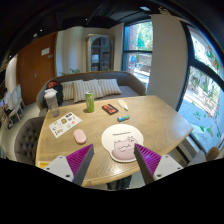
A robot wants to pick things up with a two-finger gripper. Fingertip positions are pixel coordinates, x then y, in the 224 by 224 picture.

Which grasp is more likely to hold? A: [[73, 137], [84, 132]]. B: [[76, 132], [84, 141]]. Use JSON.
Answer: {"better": "A", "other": "too_narrow"}

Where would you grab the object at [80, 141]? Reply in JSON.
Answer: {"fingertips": [[73, 139], [86, 134]]}

